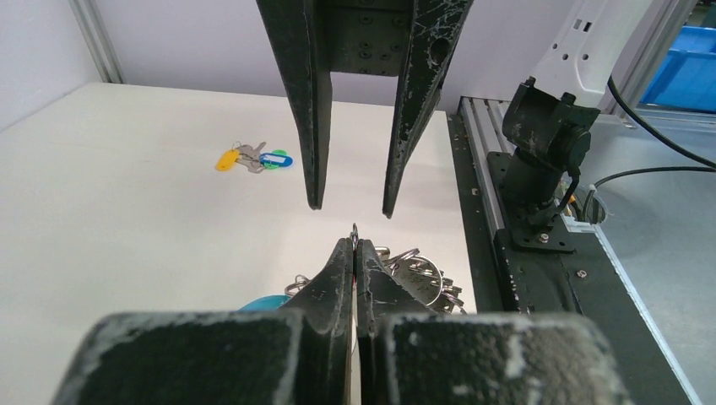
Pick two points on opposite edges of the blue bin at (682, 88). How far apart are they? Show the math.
Real span ≈ 14.5 cm
Opposite edges: (678, 106), (688, 27)
Span in the image = √((688 − 678)² + (106 − 27)²) = 80 px
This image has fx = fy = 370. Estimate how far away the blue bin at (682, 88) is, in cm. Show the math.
Distance = focal length × real span ÷ span in the image = 370 × 14.5 ÷ 80 = 67.1 cm
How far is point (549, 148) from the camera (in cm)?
38.2
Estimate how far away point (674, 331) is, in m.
0.344
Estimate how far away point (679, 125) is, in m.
0.683
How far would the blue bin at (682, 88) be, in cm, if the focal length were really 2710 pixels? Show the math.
Distance = focal length × real span ÷ span in the image = 2710 × 14.5 ÷ 80 = 491.2 cm
